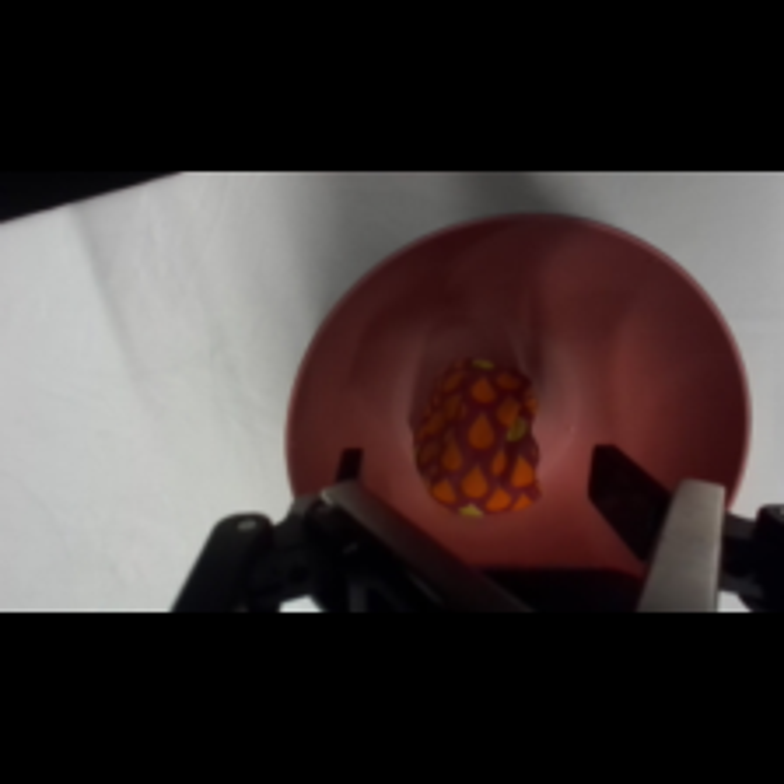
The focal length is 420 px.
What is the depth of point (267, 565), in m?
0.098
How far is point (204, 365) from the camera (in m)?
0.217
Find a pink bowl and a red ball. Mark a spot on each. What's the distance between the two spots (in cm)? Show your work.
Pink bowl: pixel (596, 299), depth ≈ 17.5 cm
Red ball: pixel (477, 439), depth ≈ 16.5 cm
Difference across the image ≈ 7.6 cm
Depth difference = 17.5 - 16.5 = 1.0 cm
Total distance = sqrt(difference across the image^2 + depth difference^2) = sqrt(7.6^2 + 1.0^2) = 7.7 cm
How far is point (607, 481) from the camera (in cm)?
13.4
